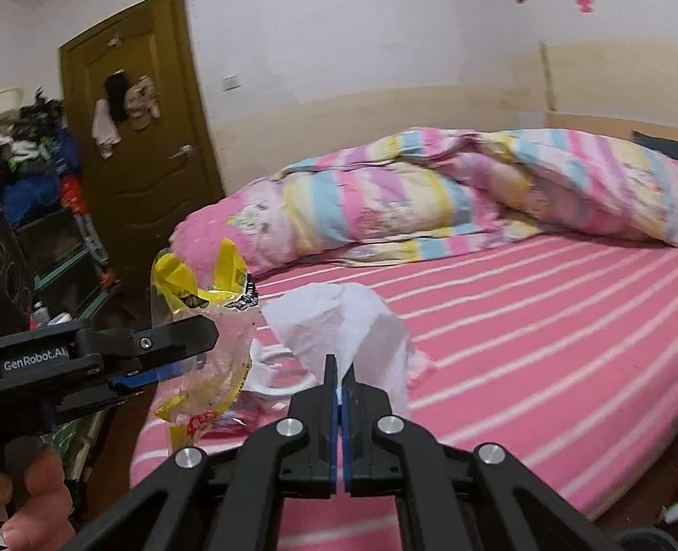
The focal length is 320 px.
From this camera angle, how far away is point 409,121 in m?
1.797

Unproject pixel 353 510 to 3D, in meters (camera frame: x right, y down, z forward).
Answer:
(0.015, 0.239, 0.263)

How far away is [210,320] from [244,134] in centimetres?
178.3

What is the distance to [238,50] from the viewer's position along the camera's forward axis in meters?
1.443

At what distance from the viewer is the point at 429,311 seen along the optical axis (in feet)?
1.789

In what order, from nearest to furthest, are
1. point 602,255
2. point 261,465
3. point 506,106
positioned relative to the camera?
point 261,465, point 602,255, point 506,106

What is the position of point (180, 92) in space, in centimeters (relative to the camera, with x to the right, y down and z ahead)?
(-88.1, -103.2, 142.2)

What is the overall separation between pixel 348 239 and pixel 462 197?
310 mm

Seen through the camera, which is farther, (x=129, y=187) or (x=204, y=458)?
(x=129, y=187)

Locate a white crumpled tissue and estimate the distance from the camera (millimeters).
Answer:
[352,333], 128 millimeters

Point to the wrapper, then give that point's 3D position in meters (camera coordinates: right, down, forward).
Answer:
(212, 348), at (-0.060, 0.034, 0.140)

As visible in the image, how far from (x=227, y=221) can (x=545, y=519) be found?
85.0 centimetres

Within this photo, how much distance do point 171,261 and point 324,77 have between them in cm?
186.5

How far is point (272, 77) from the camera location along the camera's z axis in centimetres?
155.3

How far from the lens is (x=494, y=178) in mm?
710

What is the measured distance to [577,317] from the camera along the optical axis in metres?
0.429

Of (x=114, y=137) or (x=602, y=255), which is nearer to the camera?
(x=602, y=255)

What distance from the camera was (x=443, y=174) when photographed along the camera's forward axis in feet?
2.573

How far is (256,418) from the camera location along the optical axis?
374 millimetres
